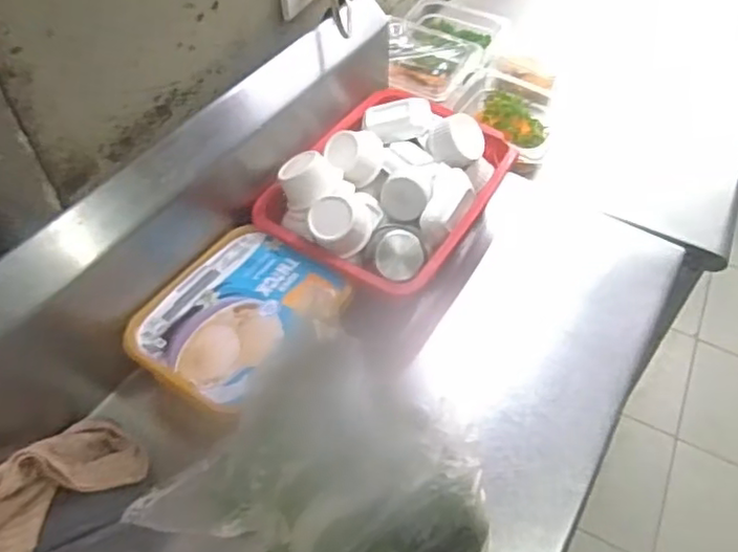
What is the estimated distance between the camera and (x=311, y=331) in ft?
1.928

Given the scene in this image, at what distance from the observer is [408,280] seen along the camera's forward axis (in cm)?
68.8

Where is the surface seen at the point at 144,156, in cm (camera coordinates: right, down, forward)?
(-21.2, -11.6, 63.7)

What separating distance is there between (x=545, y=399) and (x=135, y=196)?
0.460 meters

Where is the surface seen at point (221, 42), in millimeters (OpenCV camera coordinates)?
(-152, -245, 678)

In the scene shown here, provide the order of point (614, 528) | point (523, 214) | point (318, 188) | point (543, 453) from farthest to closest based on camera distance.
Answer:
point (614, 528), point (523, 214), point (318, 188), point (543, 453)

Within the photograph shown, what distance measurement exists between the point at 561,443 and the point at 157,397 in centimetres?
41.1

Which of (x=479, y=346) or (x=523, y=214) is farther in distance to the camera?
(x=523, y=214)

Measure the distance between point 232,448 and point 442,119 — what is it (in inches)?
17.53

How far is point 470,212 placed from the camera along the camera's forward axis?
73.5 cm

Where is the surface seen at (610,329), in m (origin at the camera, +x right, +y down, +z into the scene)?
(0.278, 0.060, 0.738)

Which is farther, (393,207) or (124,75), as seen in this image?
(393,207)

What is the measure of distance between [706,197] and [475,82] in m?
0.385

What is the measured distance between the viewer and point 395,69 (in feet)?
3.269

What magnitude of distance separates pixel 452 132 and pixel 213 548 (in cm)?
49.7

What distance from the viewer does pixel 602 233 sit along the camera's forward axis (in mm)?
825

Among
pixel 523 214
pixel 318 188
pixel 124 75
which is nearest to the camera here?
pixel 124 75

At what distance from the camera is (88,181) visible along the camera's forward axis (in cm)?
59.7

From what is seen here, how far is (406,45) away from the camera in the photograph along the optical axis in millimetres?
969

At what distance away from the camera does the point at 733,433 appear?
145.1 cm

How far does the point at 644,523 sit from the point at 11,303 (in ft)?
4.111

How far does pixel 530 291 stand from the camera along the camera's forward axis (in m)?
0.787

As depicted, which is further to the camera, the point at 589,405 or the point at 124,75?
the point at 589,405
